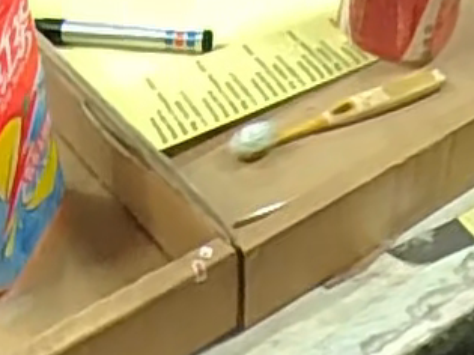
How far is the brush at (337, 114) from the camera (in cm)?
54.4
